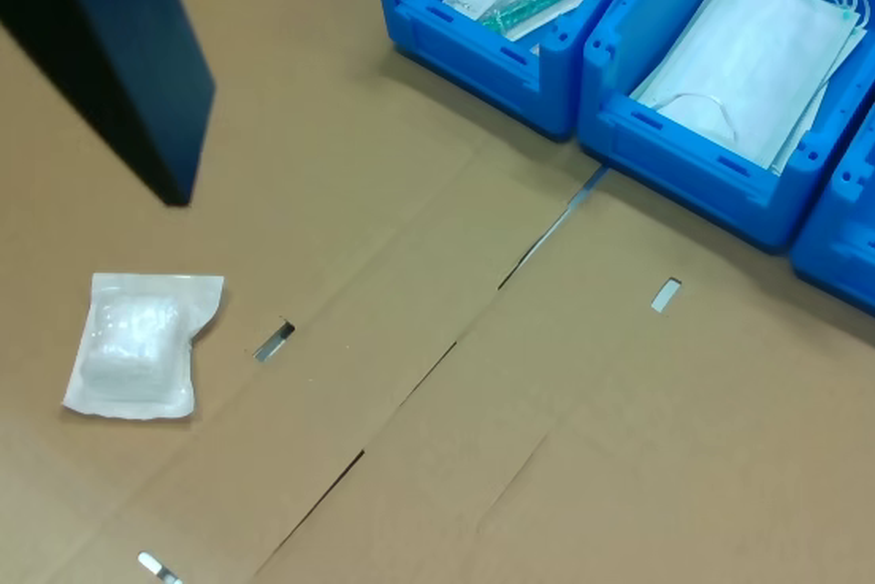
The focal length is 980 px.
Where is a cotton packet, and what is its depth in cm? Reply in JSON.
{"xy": [146, 318], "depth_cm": 51.6}
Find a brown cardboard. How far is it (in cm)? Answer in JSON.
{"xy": [752, 432], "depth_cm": 54.1}
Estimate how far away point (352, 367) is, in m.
0.544
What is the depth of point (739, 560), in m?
0.497
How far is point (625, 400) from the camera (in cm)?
54.6
